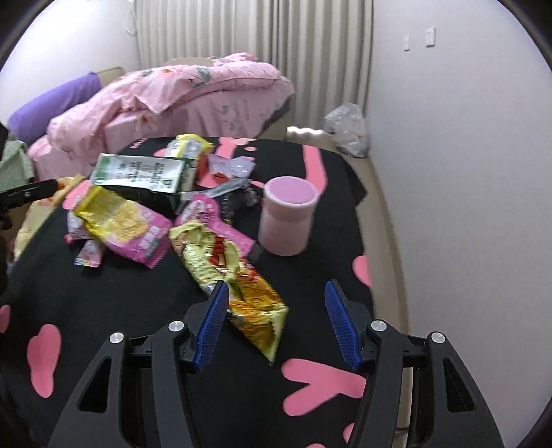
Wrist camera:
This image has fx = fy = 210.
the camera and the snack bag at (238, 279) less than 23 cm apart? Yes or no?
Yes.

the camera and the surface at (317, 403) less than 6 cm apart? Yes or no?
No.

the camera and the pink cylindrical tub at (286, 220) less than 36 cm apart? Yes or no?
Yes.

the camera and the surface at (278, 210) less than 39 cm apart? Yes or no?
Yes.

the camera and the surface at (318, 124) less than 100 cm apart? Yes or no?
No.

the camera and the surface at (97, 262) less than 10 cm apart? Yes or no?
No.

